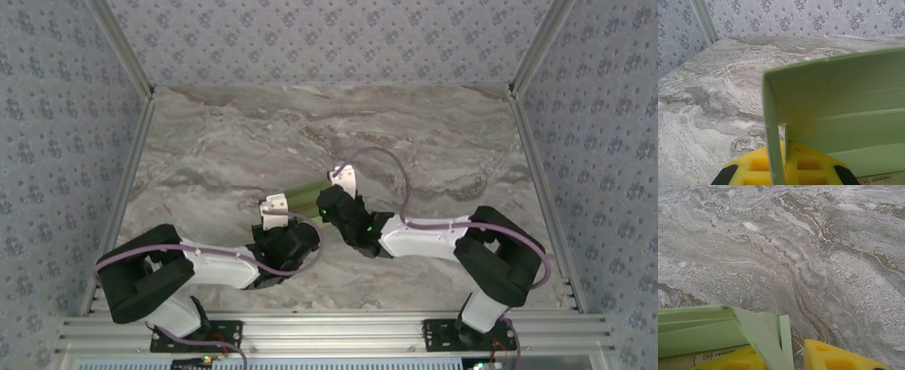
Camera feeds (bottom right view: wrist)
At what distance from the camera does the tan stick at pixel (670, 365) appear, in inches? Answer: About 6.0in
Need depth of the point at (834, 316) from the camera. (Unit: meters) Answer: About 0.196m
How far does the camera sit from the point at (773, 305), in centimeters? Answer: About 21.4cm
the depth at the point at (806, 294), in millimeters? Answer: About 216mm
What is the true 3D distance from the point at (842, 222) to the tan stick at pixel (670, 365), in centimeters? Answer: About 26.4cm
